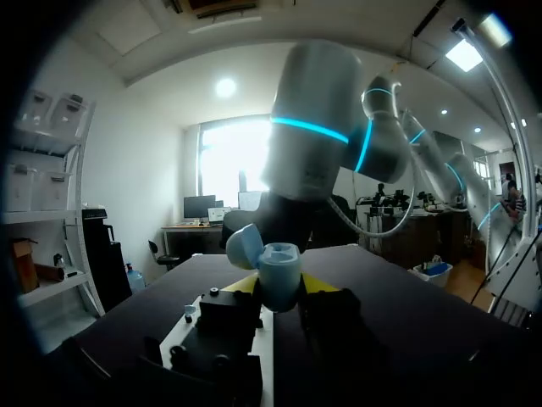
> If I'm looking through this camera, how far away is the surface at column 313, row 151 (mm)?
165 mm
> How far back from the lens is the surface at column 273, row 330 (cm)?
22.3 cm
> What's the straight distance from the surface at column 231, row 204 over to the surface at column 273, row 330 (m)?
2.764 m
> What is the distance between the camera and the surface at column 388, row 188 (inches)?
92.3 in
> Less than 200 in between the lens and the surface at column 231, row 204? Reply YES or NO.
YES
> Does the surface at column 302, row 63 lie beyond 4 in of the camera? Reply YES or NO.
YES
